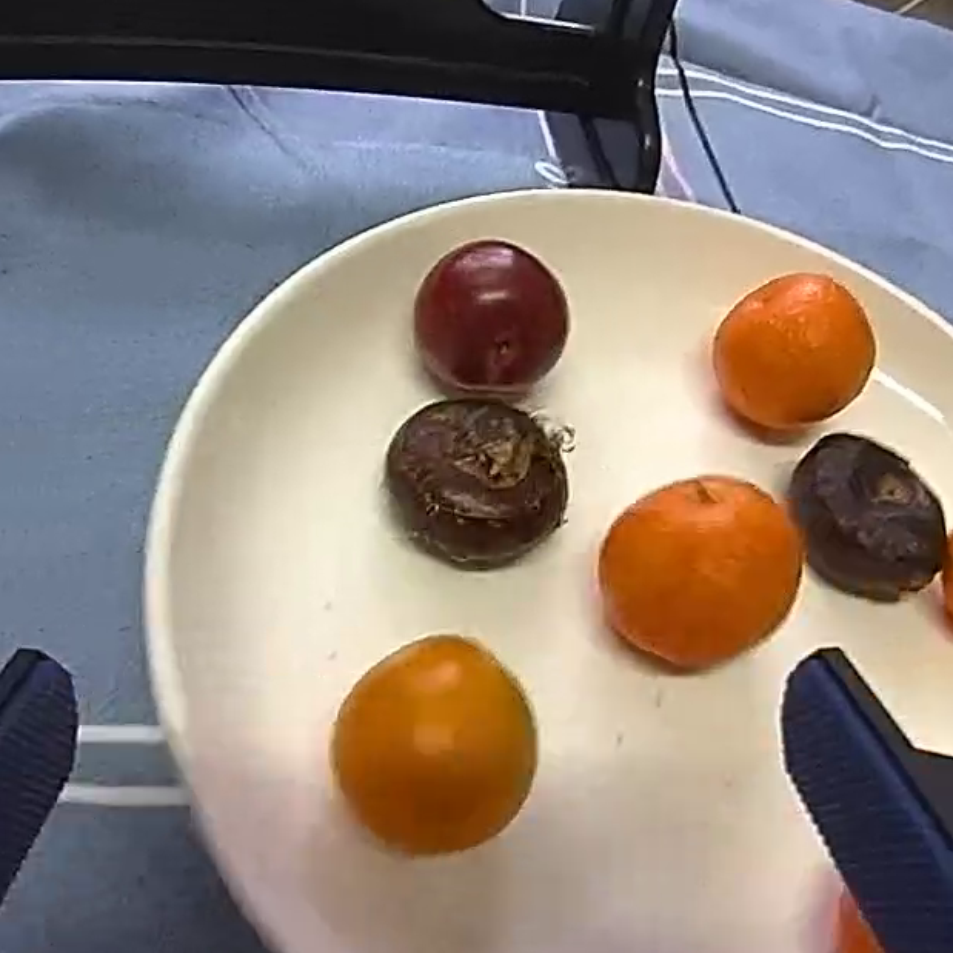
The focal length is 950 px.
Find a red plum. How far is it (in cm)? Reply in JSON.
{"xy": [490, 316], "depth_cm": 22.6}
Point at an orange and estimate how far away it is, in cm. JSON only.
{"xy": [433, 744], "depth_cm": 15.3}
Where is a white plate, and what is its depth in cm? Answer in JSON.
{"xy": [595, 936], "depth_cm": 16.3}
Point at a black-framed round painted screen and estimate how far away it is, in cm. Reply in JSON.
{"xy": [133, 13], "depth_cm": 28.1}
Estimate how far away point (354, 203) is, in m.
0.312
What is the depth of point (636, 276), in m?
0.276
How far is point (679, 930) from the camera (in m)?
0.165
